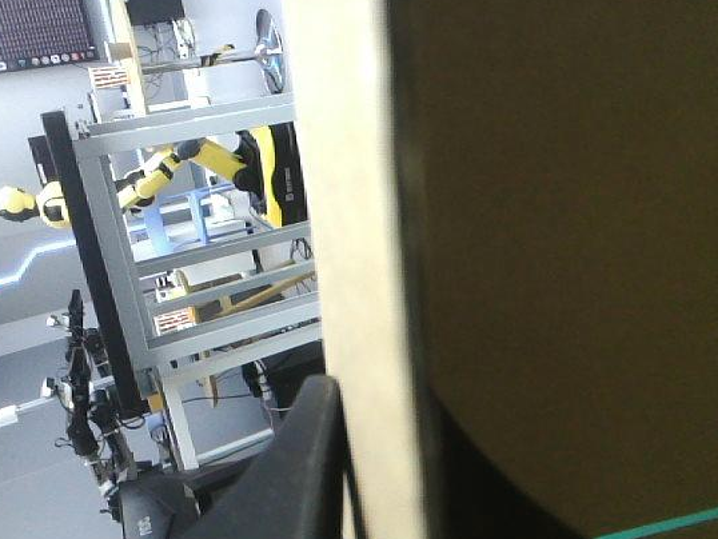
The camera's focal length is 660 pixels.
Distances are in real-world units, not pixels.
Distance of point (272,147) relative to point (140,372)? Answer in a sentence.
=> My estimate is 1.29 metres.
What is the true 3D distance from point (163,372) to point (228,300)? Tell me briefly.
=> ~0.50 metres
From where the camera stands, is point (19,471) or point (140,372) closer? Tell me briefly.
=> Point (140,372).
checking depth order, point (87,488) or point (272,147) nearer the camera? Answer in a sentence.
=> Point (272,147) is the nearer one.
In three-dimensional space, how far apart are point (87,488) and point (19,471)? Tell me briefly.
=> Just about 0.53 metres.
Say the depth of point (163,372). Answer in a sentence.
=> Point (163,372) sits about 3.18 metres away.
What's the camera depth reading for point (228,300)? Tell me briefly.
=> Roughly 3.46 metres.
